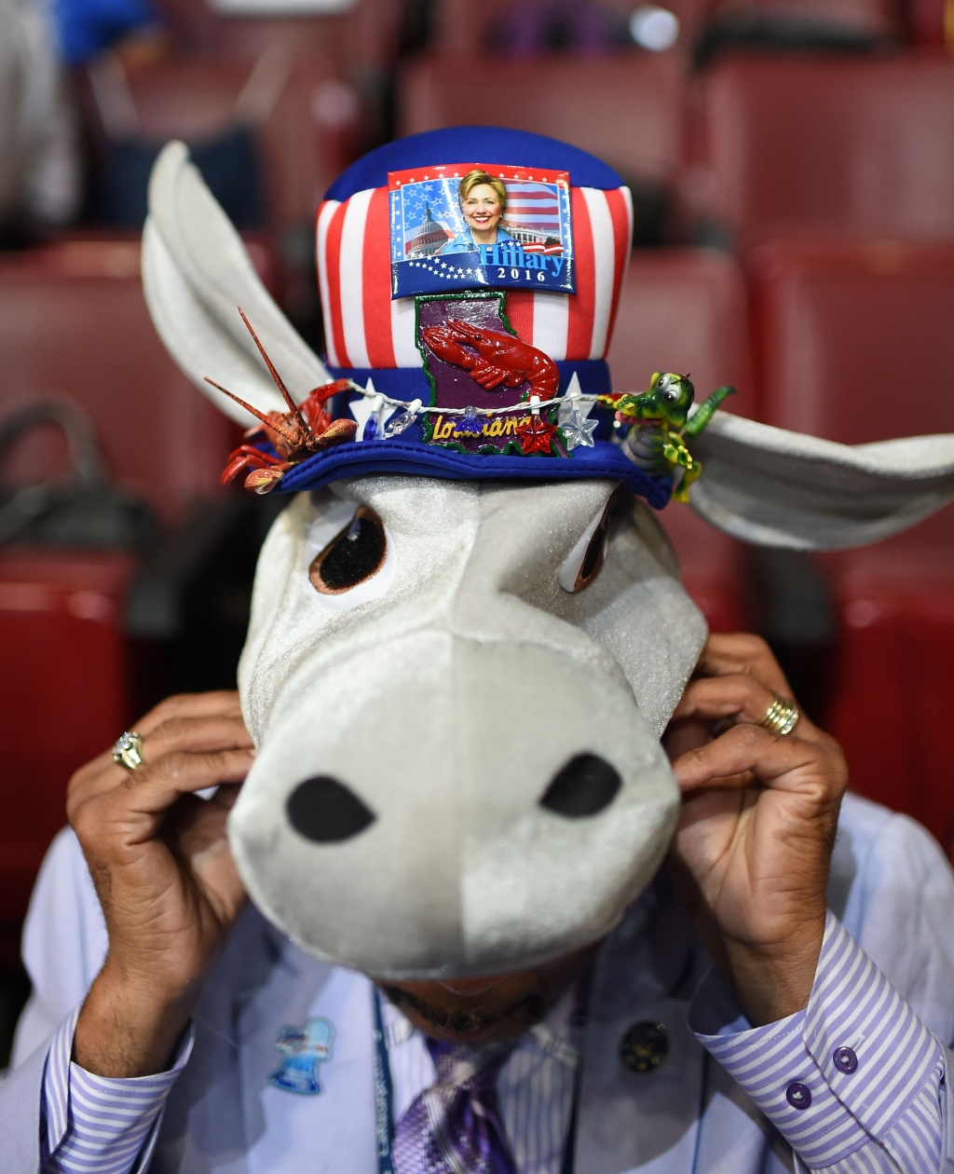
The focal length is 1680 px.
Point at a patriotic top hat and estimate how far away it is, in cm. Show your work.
Location: (471, 310)
Endpoints: (469, 479), (479, 127)
Size in pixels = √((479 − 469)² + (479 − 127)²) = 352 px
True size ≈ 18.2 cm
Distance = focal length × true size ÷ size in pixels = 1680 × 18.2 ÷ 352 = 86.9 cm
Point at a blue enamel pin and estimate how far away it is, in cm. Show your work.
Location: (303, 1057)
Endpoints: (288, 1092), (318, 1019)
Size in pixels = √((318 − 288)² + (1092 − 1019)²) = 79 px
True size ≈ 5.0 cm
Distance = focal length × true size ÷ size in pixels = 1680 × 5.0 ÷ 79 = 106.3 cm
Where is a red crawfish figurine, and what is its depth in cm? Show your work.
Location: (285, 430)
Endpoints: (229, 484), (337, 380)
Size in pixels = √((337 − 229)² + (484 − 380)²) = 150 px
True size ≈ 8.0 cm
Distance = focal length × true size ÷ size in pixels = 1680 × 8.0 ÷ 150 = 89.6 cm
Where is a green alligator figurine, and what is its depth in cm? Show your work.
Location: (665, 427)
Endpoints: (660, 371), (674, 500)
Size in pixels = √((674 − 660)² + (500 − 371)²) = 130 px
True size ≈ 7.0 cm
Distance = focal length × true size ÷ size in pixels = 1680 × 7.0 ÷ 130 = 90.5 cm
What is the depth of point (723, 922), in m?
0.978
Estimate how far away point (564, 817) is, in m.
0.743
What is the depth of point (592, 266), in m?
0.881
